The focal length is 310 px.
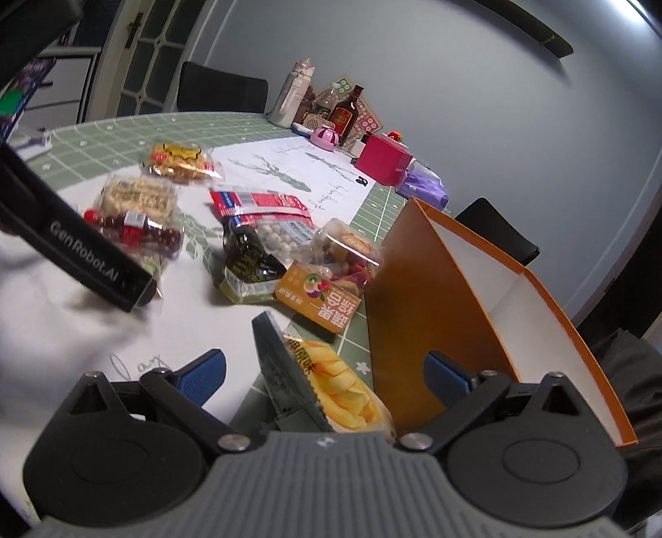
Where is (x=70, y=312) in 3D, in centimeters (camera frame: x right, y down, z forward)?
(-17.9, 2.3, 15.9)

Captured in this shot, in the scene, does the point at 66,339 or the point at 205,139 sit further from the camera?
the point at 205,139

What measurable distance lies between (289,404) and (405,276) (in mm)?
174

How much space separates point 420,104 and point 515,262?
919 mm

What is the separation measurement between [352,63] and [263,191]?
952mm

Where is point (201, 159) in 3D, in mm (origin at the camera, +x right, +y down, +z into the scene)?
(-177, -169, 386)

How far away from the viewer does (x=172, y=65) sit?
125.2 centimetres

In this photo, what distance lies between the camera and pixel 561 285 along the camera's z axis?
116.0 centimetres

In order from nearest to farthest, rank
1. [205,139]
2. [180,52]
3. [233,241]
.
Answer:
[233,241], [205,139], [180,52]

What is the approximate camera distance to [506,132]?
96.6 centimetres

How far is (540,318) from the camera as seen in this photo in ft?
1.064

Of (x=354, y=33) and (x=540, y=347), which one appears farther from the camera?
(x=354, y=33)

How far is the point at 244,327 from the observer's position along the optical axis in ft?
0.759

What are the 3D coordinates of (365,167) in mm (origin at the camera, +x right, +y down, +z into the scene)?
(117, -339, 894)

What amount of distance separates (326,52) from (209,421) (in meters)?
1.336

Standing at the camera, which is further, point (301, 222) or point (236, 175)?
point (236, 175)

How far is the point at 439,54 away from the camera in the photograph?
89.9cm

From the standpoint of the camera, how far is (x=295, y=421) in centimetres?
12.5

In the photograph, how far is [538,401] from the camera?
65mm

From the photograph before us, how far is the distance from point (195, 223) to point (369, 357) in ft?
0.746

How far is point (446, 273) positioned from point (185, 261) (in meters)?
0.219

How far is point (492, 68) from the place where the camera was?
86.2 centimetres

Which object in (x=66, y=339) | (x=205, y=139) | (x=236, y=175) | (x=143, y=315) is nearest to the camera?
(x=66, y=339)
